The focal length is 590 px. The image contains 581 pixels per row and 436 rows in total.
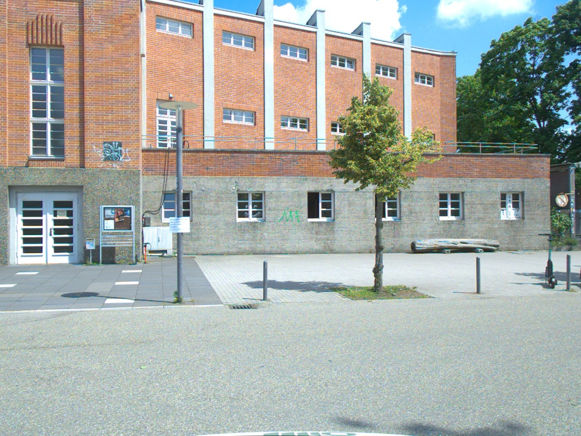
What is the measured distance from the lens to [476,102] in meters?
45.4

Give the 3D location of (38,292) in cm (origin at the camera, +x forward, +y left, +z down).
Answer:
(1312, 568, 160)

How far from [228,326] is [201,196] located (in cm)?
1477

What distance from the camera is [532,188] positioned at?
87.3 ft

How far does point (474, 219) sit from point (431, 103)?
451 inches

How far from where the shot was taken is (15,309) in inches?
428

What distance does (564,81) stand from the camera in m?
38.9

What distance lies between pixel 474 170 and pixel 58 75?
683 inches

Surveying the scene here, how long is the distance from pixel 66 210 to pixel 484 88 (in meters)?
37.6

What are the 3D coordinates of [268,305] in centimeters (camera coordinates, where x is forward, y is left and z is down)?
(1151, 43, 163)

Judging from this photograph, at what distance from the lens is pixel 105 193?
64.7ft

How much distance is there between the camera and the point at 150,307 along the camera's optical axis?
1117 centimetres

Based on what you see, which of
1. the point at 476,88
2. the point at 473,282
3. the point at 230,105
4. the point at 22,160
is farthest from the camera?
the point at 476,88

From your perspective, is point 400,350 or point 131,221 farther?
point 131,221

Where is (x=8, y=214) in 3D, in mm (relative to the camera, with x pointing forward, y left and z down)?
(19058, 9241, -117)

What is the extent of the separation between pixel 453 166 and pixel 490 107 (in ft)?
64.6

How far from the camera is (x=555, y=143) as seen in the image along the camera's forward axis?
38.9 meters

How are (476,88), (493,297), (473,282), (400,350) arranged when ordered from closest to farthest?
(400,350) < (493,297) < (473,282) < (476,88)

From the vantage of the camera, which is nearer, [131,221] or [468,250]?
[131,221]

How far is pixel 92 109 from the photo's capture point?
19.7 m

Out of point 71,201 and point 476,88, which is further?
point 476,88

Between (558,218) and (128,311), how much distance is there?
22759mm

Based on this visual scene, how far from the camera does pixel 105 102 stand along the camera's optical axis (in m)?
19.7
